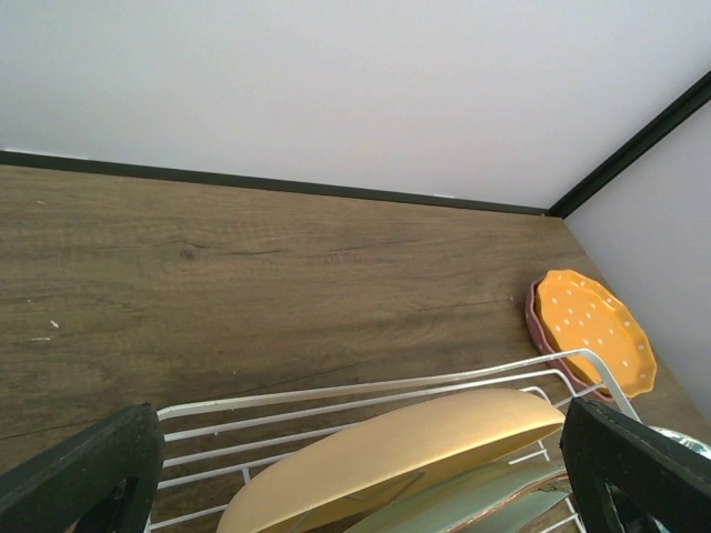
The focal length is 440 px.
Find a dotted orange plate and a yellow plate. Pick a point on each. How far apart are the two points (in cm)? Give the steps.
Dotted orange plate: pixel (581, 315), depth ≈ 61.9 cm
Yellow plate: pixel (408, 449), depth ≈ 16.5 cm
Difference across the image ≈ 29.9 cm
Depth difference = 61.9 - 16.5 = 45.4 cm
Straight-line distance = sqrt(difference across the image^2 + depth difference^2) = sqrt(29.9^2 + 45.4^2) = 54.4 cm
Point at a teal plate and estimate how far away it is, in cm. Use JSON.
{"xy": [497, 496], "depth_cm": 16.2}
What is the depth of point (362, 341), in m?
0.436
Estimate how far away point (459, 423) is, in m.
0.175
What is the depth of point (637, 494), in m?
0.071
